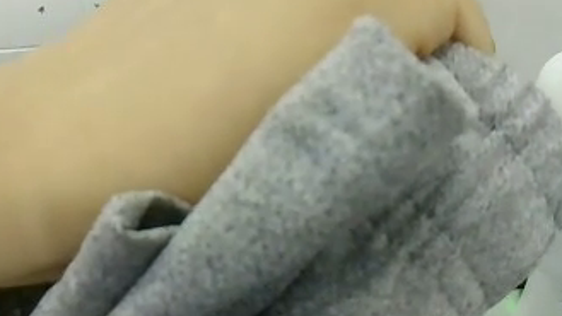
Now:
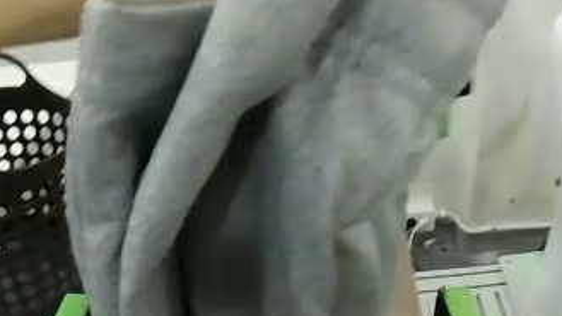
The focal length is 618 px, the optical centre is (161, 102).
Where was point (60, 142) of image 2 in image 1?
hidden
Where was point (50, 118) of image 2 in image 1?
hidden
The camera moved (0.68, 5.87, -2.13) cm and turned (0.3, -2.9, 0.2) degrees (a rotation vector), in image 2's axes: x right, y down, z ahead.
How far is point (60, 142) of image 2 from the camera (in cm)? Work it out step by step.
Match in image 1: hidden, so can't triangulate
Depth ≈ 71.7 cm
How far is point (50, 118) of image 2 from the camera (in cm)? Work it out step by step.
Match in image 1: hidden, so can't triangulate
Depth ≈ 71.6 cm
